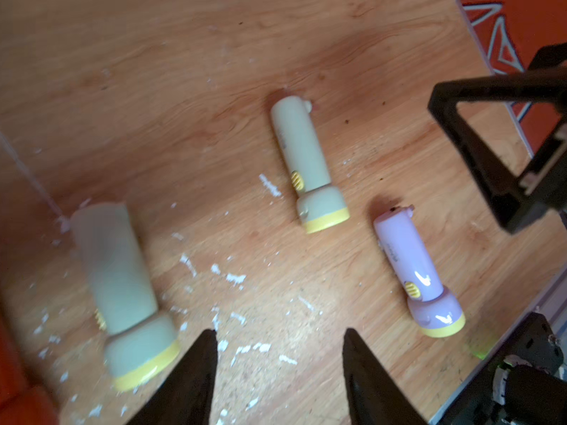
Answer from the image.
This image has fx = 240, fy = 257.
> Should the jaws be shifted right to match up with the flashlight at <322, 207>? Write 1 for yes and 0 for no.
1
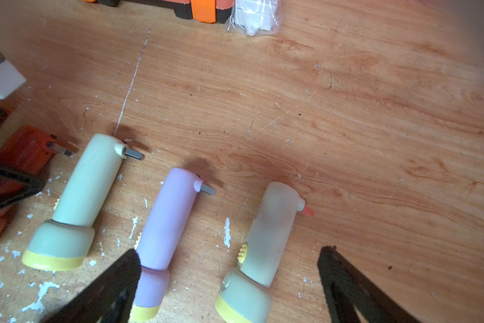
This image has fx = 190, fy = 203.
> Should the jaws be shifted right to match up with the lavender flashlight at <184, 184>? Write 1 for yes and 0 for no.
0
